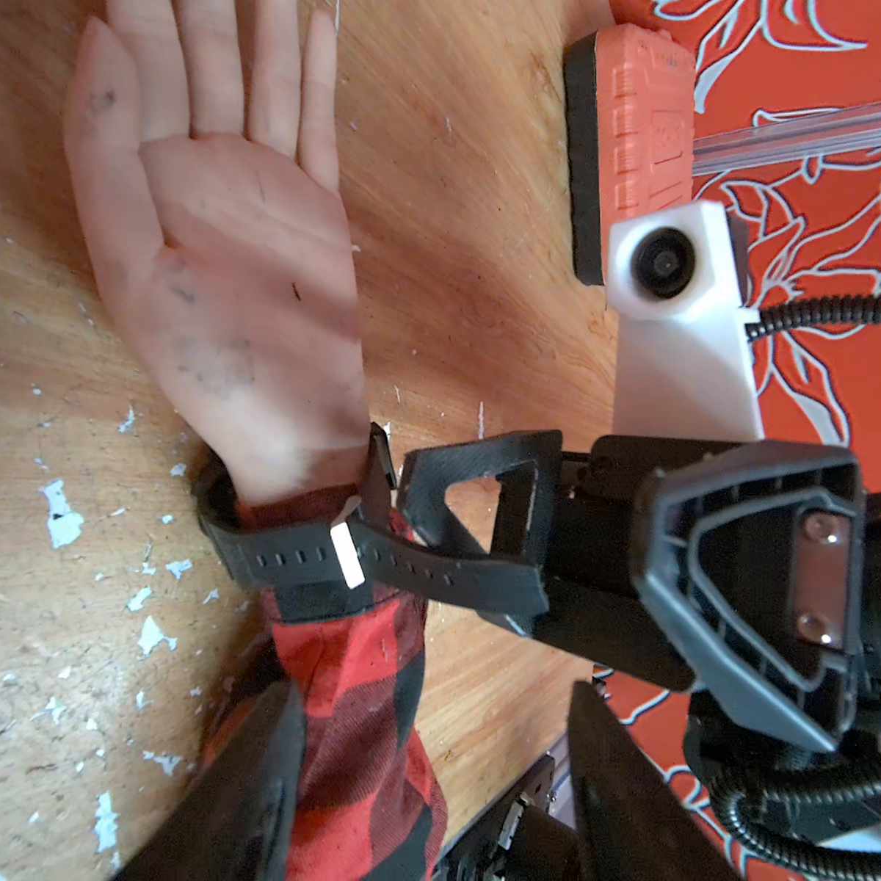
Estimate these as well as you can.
Would the tool's pointing direction hit within 34 millimeters of the watch seen at (296, 556)? (yes/no)
no
How far forward along the gripper's axis does the watch seen at (296, 556) sit relative to the gripper's fingertips?
About 61 millimeters along the axis.
